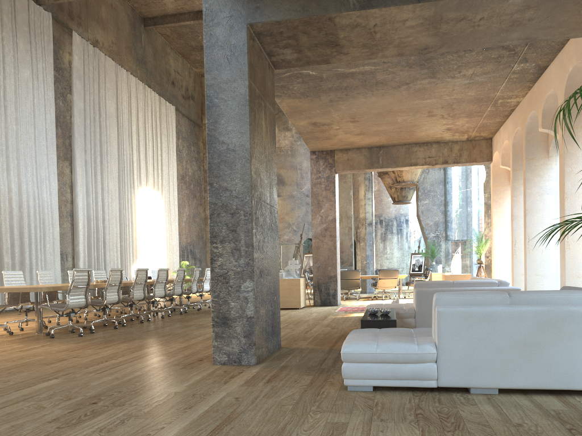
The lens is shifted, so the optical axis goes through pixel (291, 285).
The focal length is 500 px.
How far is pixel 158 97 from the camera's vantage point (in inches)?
855

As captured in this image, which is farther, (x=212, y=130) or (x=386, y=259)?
(x=386, y=259)

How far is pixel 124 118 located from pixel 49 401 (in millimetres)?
17372

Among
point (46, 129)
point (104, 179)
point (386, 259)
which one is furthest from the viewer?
point (386, 259)

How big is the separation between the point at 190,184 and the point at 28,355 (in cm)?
2052

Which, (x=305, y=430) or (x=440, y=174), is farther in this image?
(x=440, y=174)

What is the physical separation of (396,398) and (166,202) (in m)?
20.3

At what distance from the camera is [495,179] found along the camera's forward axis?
38.1 feet

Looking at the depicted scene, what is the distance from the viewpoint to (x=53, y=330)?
7.33 m

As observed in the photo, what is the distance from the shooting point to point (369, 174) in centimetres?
1823

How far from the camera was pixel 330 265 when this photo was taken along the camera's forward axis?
487 inches

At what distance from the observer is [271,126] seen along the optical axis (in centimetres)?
567

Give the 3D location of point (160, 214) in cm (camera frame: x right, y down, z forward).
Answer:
(-562, -307, 2154)

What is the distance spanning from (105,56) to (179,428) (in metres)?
18.2

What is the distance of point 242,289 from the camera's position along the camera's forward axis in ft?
15.9

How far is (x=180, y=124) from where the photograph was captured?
79.6ft

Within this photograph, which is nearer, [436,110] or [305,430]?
[305,430]

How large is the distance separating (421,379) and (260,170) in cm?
271

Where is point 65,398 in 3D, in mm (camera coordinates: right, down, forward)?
(-1679, 839, 3712)

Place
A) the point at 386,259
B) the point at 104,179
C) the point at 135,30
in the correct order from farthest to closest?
the point at 386,259 > the point at 135,30 > the point at 104,179

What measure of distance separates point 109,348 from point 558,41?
703 centimetres

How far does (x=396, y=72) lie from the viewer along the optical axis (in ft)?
24.7

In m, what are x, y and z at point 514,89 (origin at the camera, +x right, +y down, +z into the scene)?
(3.74, -3.28, 8.38)
